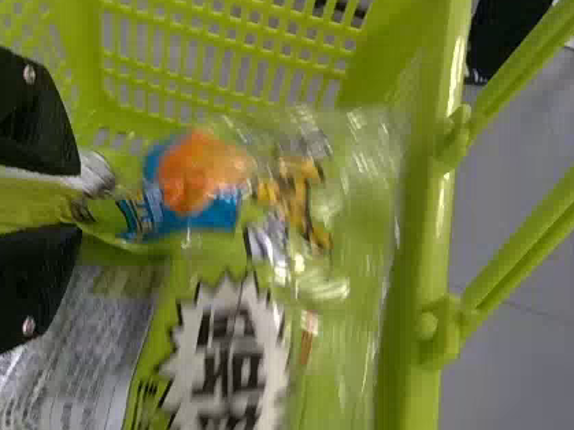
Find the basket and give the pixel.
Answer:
(444,228)

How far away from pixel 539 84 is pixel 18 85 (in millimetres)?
2028

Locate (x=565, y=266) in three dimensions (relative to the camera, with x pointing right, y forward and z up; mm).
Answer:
(719, 1429, -133)

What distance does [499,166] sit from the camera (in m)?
1.592

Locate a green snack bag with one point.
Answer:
(347,419)

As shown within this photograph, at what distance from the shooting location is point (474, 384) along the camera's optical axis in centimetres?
117.5

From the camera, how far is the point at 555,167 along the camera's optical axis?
1.651 m

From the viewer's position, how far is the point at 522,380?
1.210m

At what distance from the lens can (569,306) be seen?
4.449 feet

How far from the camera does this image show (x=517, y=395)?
46.66 inches

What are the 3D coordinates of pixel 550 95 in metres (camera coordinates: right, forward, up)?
(0.899, 1.866, 0.413)

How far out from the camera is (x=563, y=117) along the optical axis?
1.810 metres

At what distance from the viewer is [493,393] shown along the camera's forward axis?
1.174m
